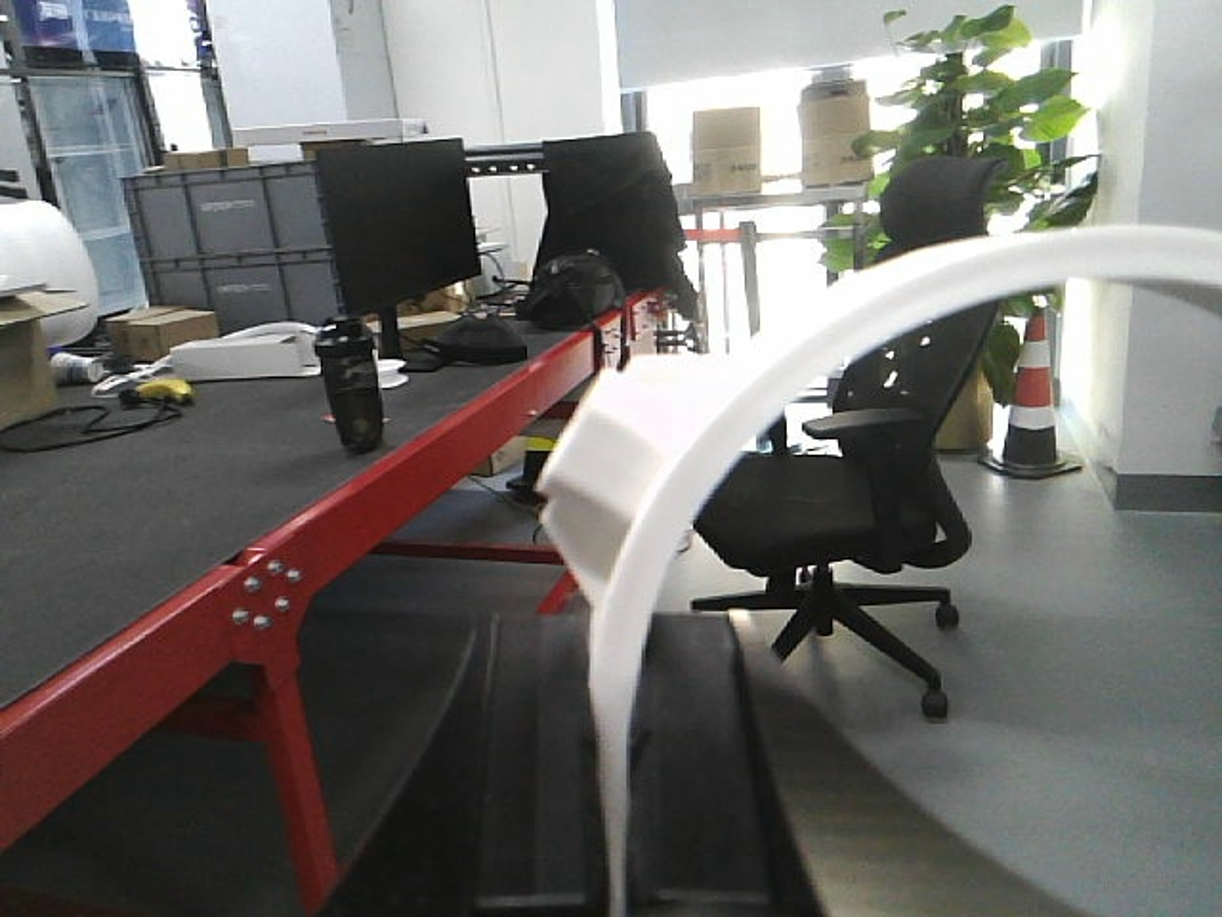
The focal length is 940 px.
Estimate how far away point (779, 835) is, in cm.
7.5
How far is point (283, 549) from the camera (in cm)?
115.2
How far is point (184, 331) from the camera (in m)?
2.102
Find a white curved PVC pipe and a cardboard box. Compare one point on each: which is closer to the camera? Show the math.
White curved PVC pipe: at (659, 428), depth: about 10.0 cm
Cardboard box: at (142, 333), depth: about 200.4 cm
Depths: 10.0 < 200.4
Answer: white curved PVC pipe
